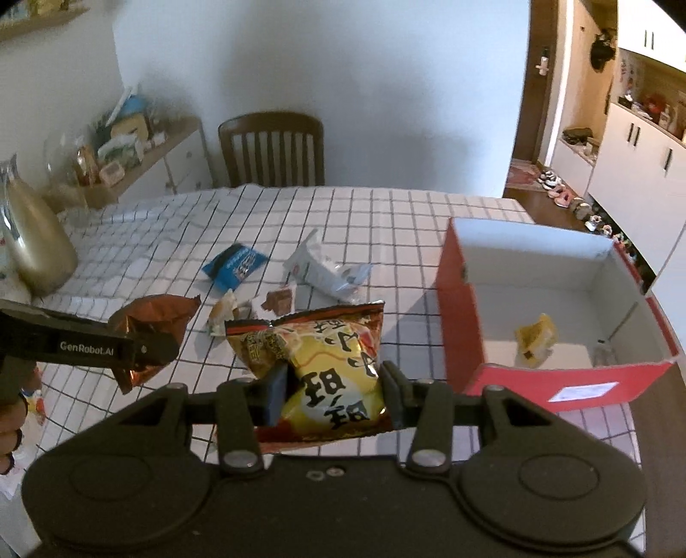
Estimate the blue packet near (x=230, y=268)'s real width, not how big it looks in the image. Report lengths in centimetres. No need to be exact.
About 8 cm.

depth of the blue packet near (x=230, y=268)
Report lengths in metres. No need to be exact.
0.45 m from the camera.

